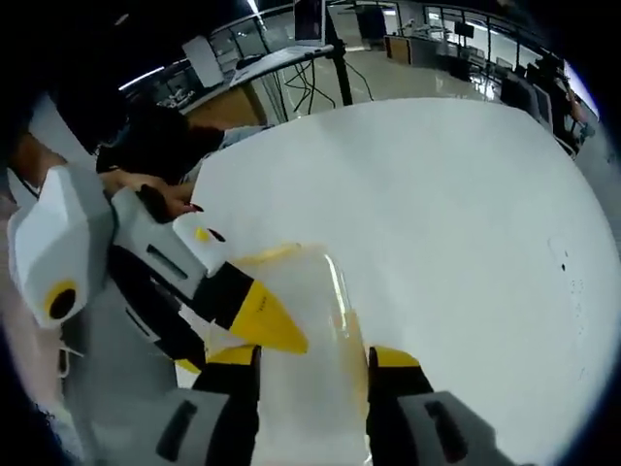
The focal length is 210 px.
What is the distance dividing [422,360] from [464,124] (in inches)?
18.39

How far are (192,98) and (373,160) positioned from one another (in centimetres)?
183.6

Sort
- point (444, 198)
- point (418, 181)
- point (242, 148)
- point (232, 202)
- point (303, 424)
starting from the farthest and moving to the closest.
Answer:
point (242, 148), point (232, 202), point (418, 181), point (444, 198), point (303, 424)

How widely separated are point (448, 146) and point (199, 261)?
0.40 meters

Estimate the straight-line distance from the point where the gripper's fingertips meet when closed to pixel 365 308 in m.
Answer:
0.07

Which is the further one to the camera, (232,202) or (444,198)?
(232,202)

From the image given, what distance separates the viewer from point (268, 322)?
0.09 m

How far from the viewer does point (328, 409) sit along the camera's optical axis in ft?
0.49

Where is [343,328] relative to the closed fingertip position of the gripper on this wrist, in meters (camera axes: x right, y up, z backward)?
(0.019, -0.022, -0.057)

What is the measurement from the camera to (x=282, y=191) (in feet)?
0.96

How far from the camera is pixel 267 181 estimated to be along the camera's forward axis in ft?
1.03

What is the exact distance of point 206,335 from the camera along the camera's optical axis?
0.692ft

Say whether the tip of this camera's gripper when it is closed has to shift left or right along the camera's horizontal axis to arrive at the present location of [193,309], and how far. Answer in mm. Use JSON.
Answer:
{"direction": "left", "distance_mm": 70}

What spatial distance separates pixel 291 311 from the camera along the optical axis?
206 millimetres

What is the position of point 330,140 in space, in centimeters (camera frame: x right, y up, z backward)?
(3.3, 19.7, -33.1)

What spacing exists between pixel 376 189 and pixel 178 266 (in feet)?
0.80

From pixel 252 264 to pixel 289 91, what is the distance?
255.9 cm

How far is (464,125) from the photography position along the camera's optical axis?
0.955ft

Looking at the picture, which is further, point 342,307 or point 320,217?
point 320,217

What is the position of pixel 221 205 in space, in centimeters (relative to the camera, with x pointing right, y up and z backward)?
(-15.3, 7.4, -31.6)

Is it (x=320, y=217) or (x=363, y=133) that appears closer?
(x=320, y=217)

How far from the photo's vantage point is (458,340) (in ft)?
0.49

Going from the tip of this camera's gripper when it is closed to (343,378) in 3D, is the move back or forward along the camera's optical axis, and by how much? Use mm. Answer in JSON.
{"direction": "forward", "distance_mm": 35}

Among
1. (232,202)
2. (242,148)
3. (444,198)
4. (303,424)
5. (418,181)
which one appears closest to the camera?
(303,424)

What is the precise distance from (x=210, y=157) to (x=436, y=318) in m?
0.55

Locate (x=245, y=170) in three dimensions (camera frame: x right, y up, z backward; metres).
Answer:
(-0.126, 0.147, -0.348)

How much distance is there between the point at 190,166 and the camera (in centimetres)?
72.2
